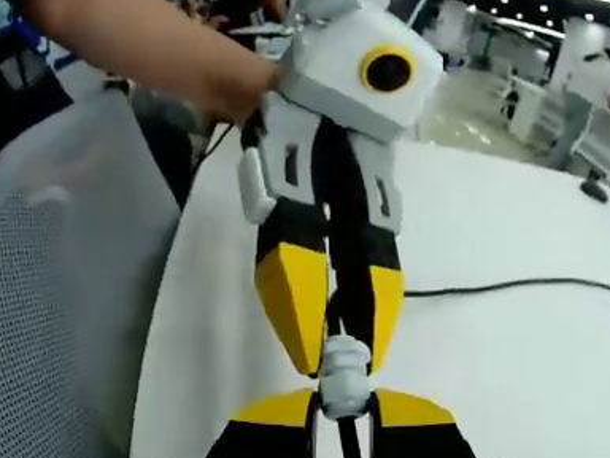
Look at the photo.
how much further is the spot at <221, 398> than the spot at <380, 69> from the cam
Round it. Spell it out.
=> three inches
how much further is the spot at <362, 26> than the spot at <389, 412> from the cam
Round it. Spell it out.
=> two inches
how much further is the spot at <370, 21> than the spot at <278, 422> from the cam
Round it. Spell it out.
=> two inches
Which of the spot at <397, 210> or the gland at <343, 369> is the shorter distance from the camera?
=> the gland at <343, 369>
